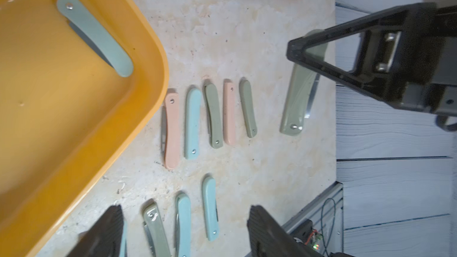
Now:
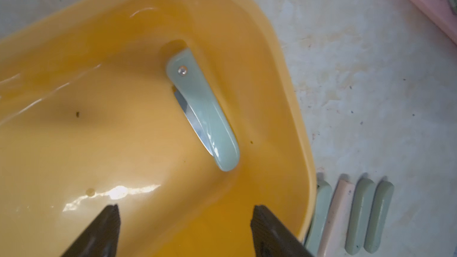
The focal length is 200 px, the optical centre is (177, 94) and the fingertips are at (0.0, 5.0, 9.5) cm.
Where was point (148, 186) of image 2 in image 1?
[68, 95]
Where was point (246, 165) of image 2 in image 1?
[139, 69]
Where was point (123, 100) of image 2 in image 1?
[30, 32]
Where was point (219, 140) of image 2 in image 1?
[112, 53]
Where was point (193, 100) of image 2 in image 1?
[84, 27]
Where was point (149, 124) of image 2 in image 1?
[56, 49]
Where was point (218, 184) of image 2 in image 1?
[126, 89]
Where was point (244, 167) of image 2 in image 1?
[139, 71]
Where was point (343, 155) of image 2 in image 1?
[220, 64]
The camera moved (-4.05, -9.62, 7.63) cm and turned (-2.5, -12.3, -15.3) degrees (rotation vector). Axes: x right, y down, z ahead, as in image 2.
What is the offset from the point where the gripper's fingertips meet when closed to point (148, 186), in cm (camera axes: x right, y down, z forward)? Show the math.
In image 1: (68, 95)
Lens distortion: small
Without the rotation = (68, 95) rotated by (2.5, 12.3, 15.3) degrees = (122, 66)
Parallax in y = 66 - 186 = -120 px
Pixels from centre = 66 - 94 = -28 px
Depth = (focal length * move down - pixels from centre * move ahead) / parallax = (200 * (-9.62) - (-28) * 7.63) / (-120) = (-1924 - (-213.64)) / (-120) = -1710.36 / (-120) = 14.3 cm
Right of the camera: about -2.1 cm
Down from the camera: about 6.1 cm
From the fingertips = (right, down, depth) - fingertips = (-2.1, 6.1, 14.3) - (0.0, 5.0, 9.5) = (-2.1, 1.1, 4.8) cm
Between the fingers? no
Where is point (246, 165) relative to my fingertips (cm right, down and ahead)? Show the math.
In image 1: (139, 69)
Lens distortion: small, but non-square pixels can throw off triangulation
Estimated depth: about 16.7 cm
Right of the camera: about 5.7 cm
Down from the camera: about 5.5 cm
From the fingertips = (right, down, depth) - fingertips = (5.7, 5.5, 16.7) - (0.0, 5.0, 9.5) = (5.7, 0.5, 7.2) cm
Between the fingers? no
